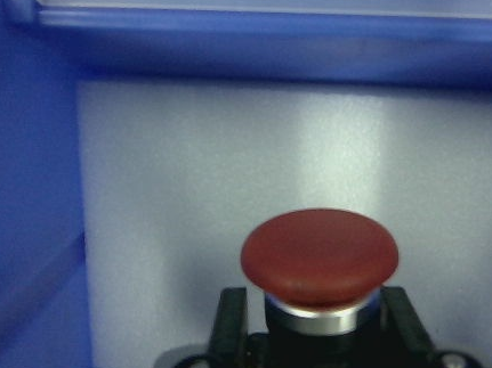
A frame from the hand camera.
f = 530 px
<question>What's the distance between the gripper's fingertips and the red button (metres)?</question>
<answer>0.04 metres.</answer>
